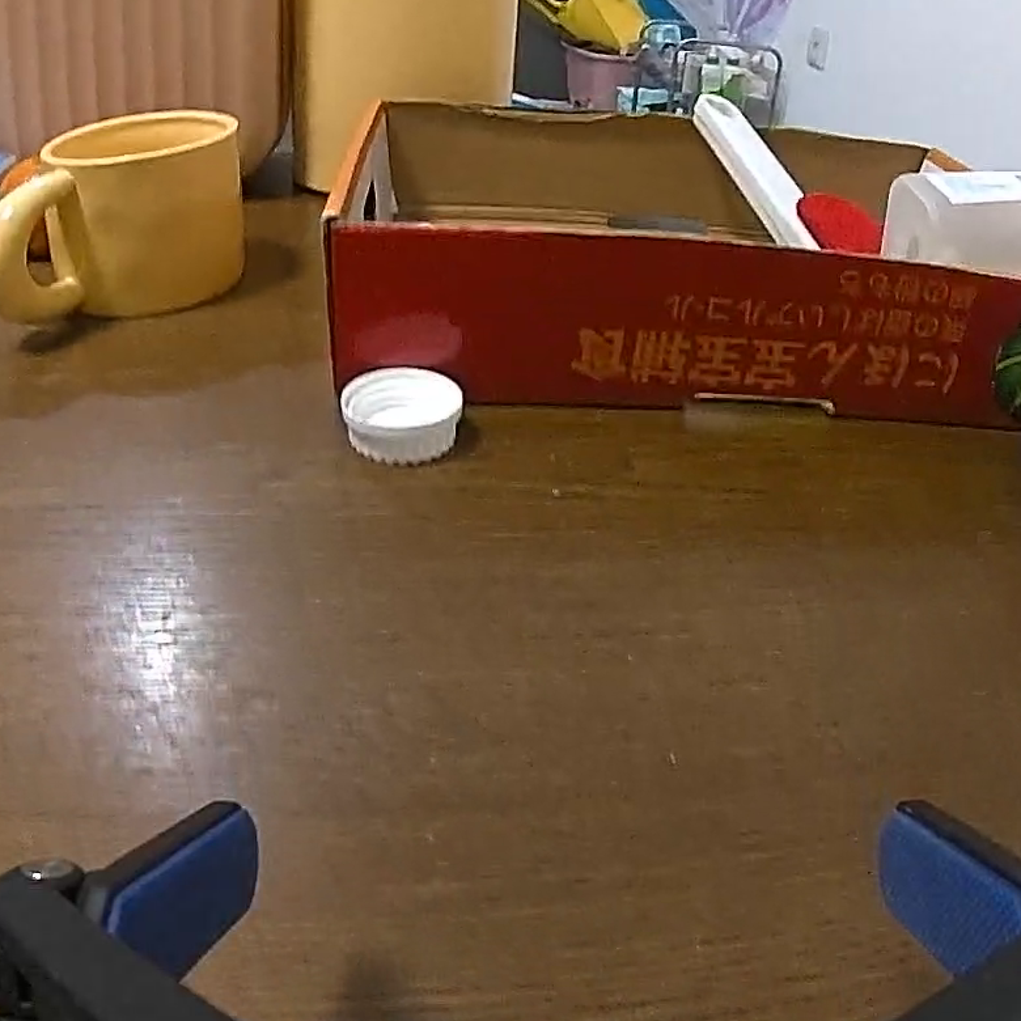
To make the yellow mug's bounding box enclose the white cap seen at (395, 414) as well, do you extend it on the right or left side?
Right.
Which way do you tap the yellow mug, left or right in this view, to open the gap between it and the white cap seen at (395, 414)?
Left.
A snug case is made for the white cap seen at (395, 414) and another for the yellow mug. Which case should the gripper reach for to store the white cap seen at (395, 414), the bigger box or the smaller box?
The smaller box.
